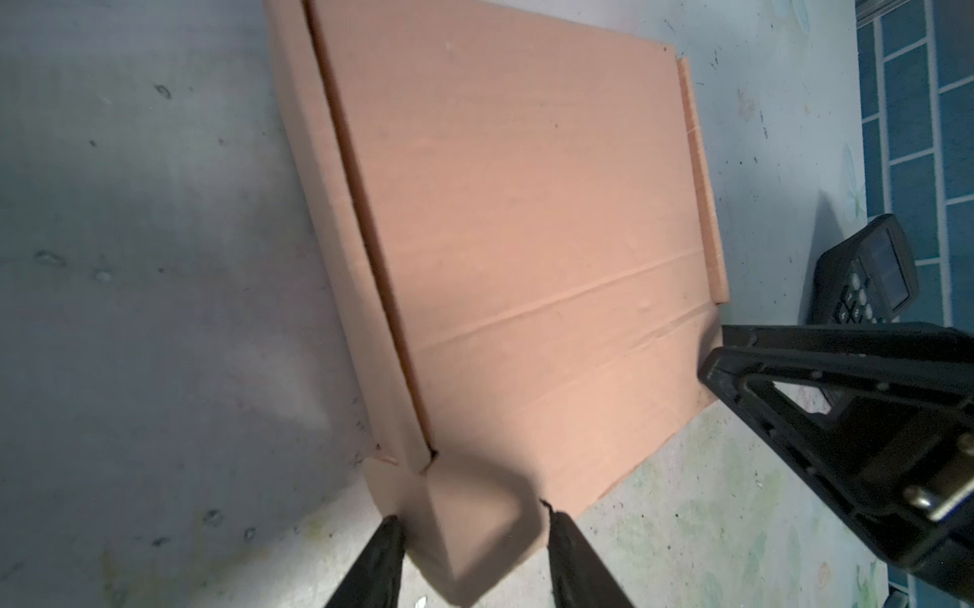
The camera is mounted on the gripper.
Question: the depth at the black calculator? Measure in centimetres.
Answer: The black calculator has a depth from the camera of 31.7 centimetres.

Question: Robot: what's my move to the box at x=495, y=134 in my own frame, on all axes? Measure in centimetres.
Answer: To bring the fingertips to the box, the gripper must move 0.7 centimetres right, 9.1 centimetres up and 4.4 centimetres forward.

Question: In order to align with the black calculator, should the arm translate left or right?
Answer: Compared with the jaws, the black calculator is off to the right.

